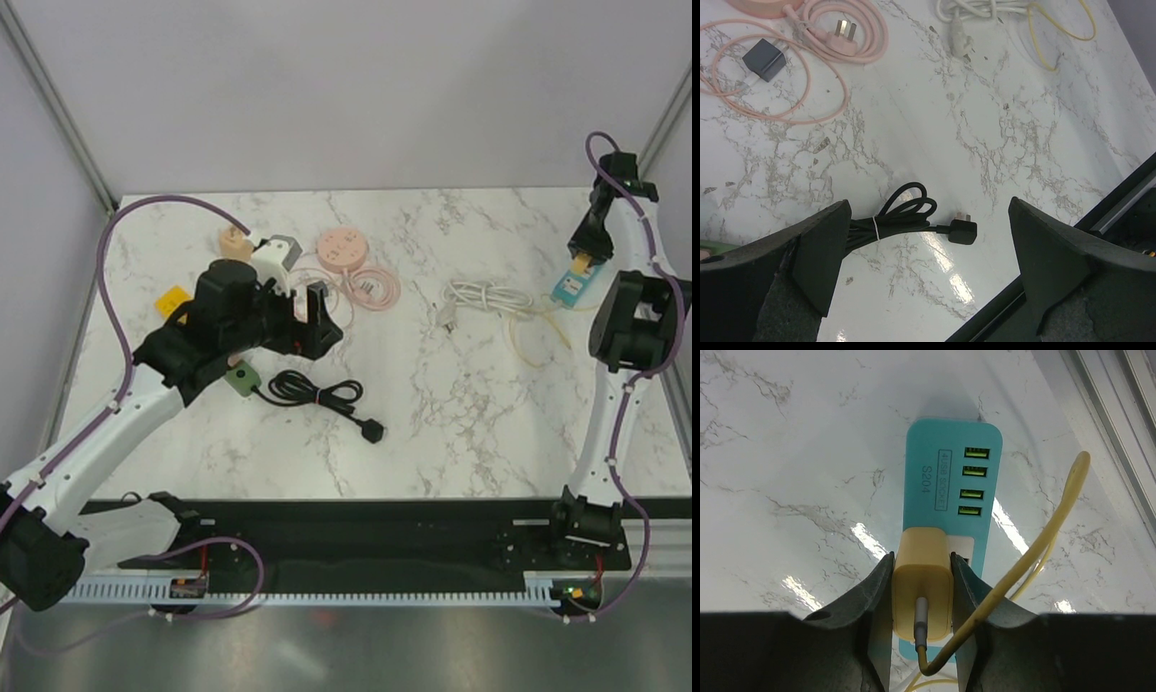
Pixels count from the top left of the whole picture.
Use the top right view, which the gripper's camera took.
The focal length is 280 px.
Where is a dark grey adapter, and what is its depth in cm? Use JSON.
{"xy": [764, 59], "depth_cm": 30.8}
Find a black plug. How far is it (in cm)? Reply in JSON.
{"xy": [960, 230], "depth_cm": 35.5}
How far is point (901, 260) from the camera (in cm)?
35.9
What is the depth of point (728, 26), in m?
0.33
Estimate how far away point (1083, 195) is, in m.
0.48
